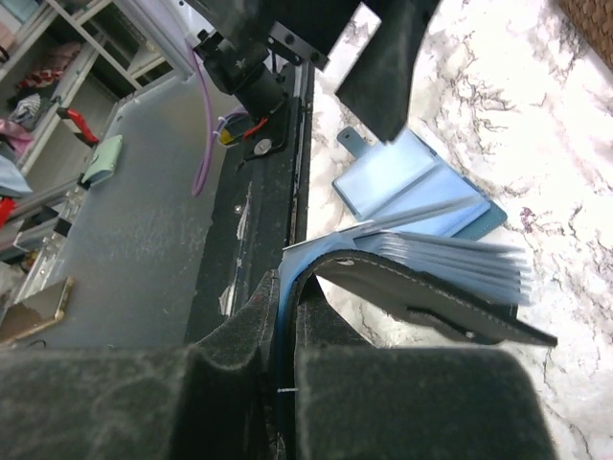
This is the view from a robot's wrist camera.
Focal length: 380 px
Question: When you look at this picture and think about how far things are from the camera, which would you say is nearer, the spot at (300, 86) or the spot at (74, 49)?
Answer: The spot at (300, 86)

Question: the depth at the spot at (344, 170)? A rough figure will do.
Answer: 438 mm

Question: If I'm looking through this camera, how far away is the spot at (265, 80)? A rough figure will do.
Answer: 529 mm

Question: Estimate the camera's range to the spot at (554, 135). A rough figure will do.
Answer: 329 mm

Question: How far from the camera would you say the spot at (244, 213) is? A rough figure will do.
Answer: 483 mm

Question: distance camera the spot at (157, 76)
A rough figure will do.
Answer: 2571 mm

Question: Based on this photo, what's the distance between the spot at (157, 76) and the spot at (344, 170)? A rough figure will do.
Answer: 2599 mm

